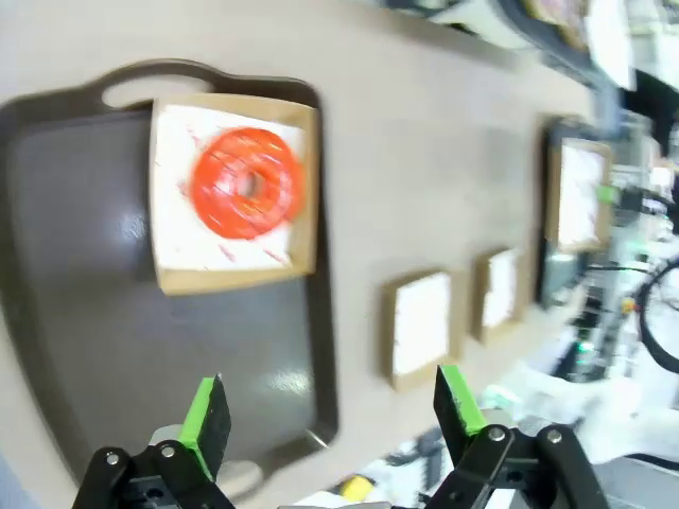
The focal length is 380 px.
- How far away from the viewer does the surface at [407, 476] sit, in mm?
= 806
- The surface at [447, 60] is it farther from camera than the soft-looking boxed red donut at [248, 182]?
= Yes.
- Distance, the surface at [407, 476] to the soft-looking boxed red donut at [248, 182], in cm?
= 81.3
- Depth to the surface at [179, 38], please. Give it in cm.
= 26.1
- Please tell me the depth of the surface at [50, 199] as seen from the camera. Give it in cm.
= 22.8
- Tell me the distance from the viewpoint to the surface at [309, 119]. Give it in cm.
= 30.8
